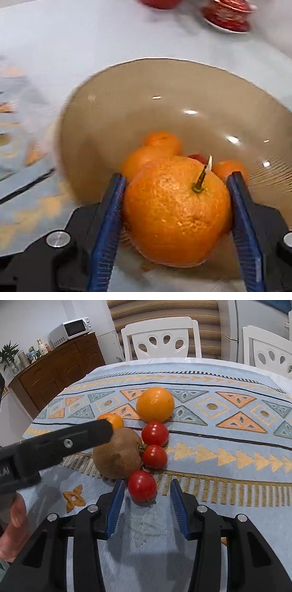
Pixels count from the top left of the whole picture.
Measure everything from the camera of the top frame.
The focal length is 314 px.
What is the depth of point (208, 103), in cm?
39.3
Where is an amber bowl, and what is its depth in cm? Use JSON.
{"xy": [200, 94], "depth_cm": 39.2}
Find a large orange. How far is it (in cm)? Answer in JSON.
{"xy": [175, 211], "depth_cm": 9.5}
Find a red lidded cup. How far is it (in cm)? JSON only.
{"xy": [228, 7], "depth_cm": 61.8}
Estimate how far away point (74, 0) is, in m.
0.621
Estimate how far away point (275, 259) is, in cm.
7.0
